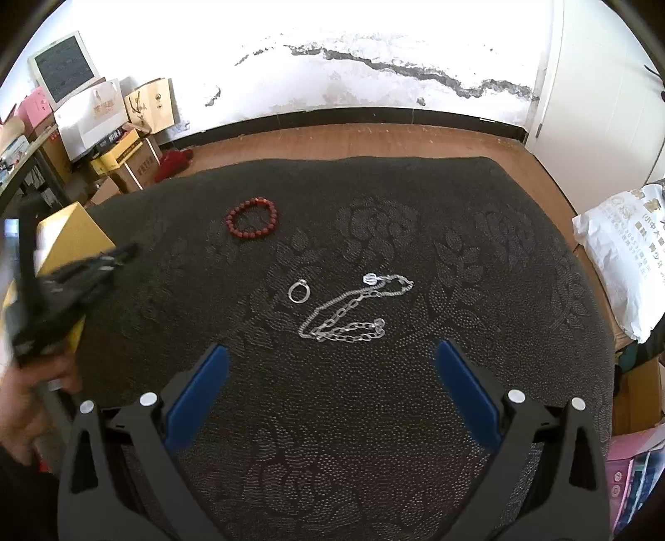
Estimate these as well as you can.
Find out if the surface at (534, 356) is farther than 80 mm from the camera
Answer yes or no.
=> yes
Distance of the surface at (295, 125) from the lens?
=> 1331 mm
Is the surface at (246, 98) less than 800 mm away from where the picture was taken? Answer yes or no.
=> no
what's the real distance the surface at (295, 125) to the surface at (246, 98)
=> 348 mm
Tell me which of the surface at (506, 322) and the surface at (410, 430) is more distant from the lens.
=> the surface at (506, 322)
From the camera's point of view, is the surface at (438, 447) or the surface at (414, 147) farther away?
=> the surface at (414, 147)
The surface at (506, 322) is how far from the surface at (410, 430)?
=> 131 mm
